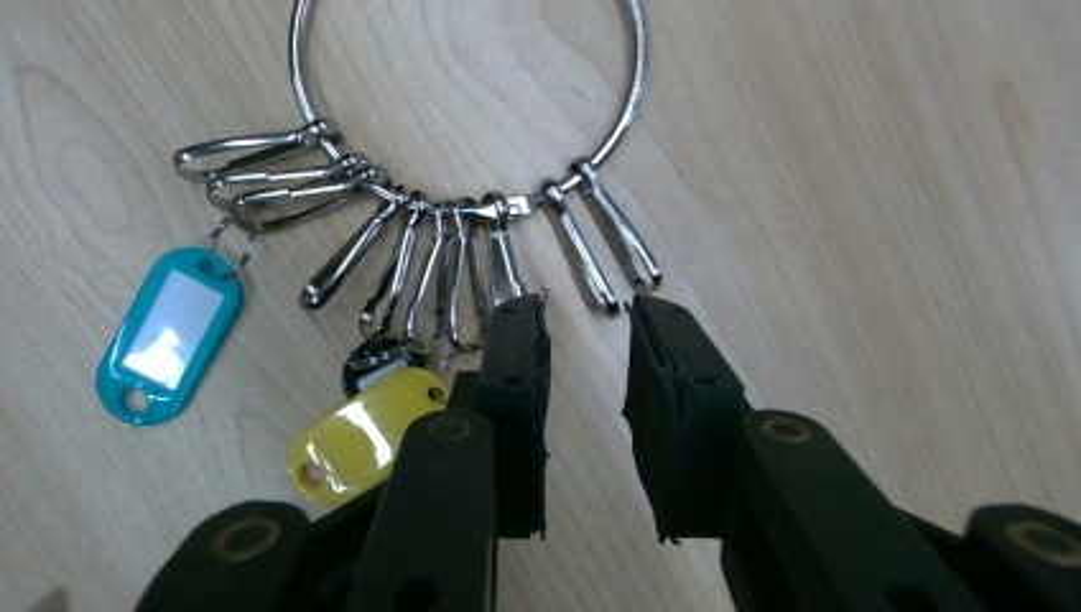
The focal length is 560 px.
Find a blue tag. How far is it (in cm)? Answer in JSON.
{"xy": [172, 335], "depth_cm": 13.4}
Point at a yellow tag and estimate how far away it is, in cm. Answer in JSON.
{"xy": [363, 434], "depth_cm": 13.7}
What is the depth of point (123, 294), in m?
0.14
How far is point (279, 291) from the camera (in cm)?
13.9
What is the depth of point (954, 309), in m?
0.16
